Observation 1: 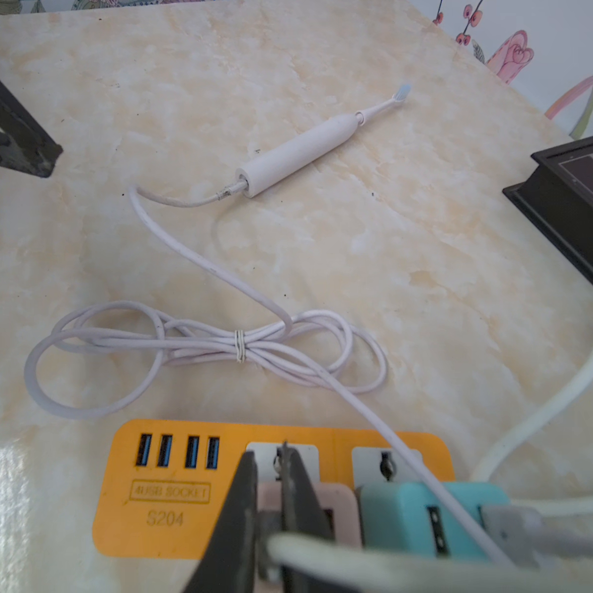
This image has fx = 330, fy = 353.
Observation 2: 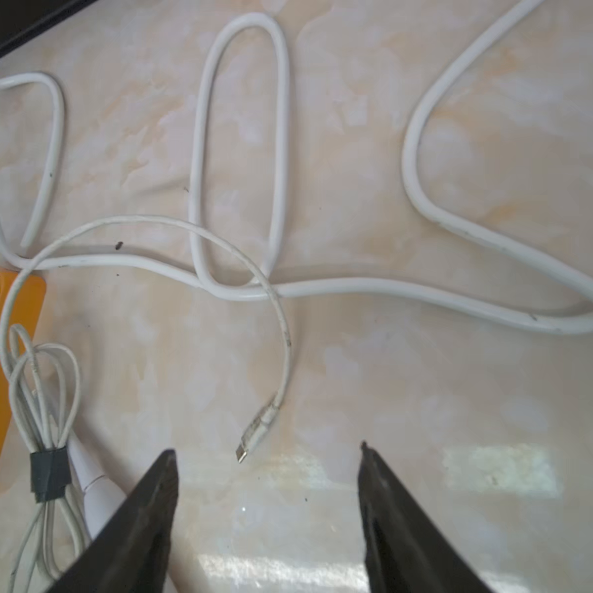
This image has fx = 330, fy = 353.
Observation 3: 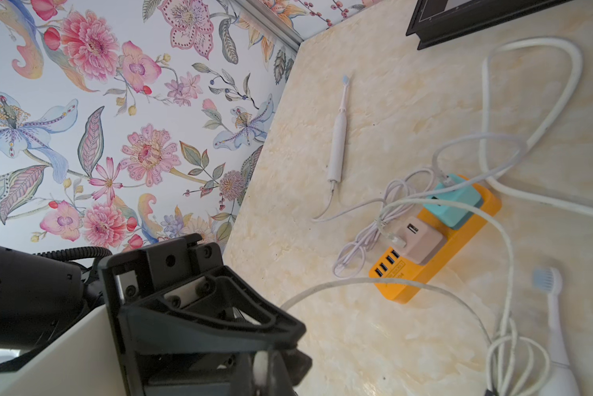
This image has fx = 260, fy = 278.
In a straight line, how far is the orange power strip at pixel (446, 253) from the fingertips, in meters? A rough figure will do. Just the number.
0.30
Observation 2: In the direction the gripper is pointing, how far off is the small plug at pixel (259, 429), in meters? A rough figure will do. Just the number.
0.06
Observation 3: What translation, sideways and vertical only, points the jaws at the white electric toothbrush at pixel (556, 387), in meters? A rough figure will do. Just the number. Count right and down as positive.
0.24, 0.12
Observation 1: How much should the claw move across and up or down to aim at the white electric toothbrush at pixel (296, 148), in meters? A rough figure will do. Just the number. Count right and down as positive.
0.02, -0.06
